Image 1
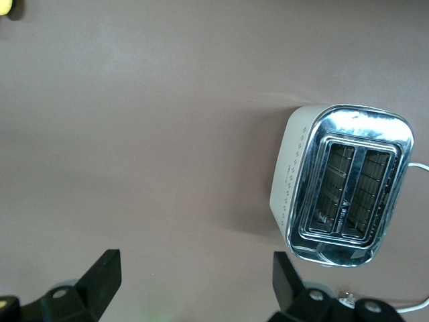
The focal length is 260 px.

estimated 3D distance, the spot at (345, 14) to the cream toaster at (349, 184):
34 cm
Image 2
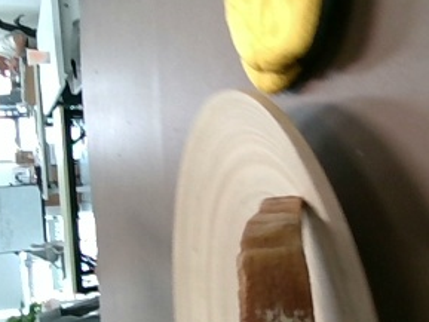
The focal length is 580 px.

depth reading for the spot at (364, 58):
25 cm
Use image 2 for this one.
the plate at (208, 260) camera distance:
40 cm
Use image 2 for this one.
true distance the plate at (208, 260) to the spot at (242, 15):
17 cm
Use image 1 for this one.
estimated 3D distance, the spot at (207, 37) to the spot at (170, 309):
63 cm
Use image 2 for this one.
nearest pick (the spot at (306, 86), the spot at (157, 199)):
the spot at (306, 86)
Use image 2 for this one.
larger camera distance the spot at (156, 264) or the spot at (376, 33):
the spot at (156, 264)
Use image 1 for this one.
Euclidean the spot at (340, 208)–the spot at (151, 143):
39 cm
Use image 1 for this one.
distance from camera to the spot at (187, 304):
64 cm
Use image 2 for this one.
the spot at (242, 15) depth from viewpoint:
31 cm
